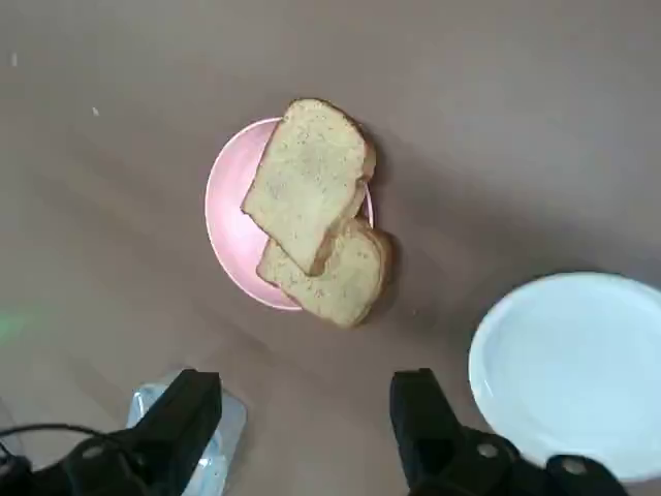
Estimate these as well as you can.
Q1. So how far away from us is the spot at x=524, y=226 in this picture? No need to be exact.
A1. About 0.35m.

Q2. How far away from the viewer does the spot at x=478, y=301 sit? No need to be exact.
A2. 0.38m or so.

Q3. Report the depth value at the spot at x=93, y=145. No need to be exact.
A3. Estimated at 0.55m.

